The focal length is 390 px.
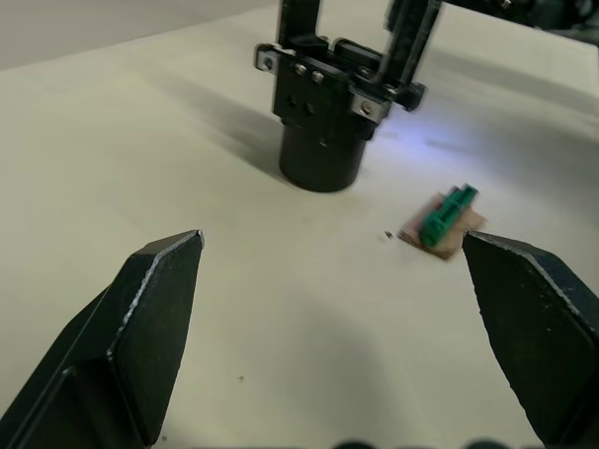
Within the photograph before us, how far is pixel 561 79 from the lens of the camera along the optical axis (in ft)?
1.335

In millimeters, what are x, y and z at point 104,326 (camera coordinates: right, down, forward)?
(-32, 16, 63)

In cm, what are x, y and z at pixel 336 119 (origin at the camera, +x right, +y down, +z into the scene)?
(1.7, -4.9, 18.0)

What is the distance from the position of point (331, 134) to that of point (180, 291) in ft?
0.404

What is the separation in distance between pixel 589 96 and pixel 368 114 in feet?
1.124

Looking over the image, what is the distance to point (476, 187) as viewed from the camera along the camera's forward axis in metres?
0.237

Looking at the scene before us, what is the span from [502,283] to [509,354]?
15 millimetres

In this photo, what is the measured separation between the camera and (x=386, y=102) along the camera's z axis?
16.8 cm

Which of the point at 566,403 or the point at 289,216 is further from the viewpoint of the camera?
the point at 289,216

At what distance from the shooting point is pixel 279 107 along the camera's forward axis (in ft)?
0.637

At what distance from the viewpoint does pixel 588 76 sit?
0.422 meters

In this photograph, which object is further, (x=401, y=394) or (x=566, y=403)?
(x=401, y=394)

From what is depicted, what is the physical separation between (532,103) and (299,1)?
0.901ft

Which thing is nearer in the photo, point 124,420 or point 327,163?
point 124,420

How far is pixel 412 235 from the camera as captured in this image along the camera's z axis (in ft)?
0.634

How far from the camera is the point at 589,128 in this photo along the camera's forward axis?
0.324m

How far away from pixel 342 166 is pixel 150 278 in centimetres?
14.9

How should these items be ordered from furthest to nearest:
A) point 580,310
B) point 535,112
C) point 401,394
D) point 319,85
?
point 535,112, point 319,85, point 401,394, point 580,310

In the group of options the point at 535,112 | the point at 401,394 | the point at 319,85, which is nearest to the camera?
the point at 401,394

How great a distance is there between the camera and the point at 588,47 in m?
0.508

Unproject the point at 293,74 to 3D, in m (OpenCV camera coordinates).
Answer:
(-0.003, -0.070, 0.179)

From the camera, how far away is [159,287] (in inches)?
2.90

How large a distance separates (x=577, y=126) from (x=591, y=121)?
0.023m
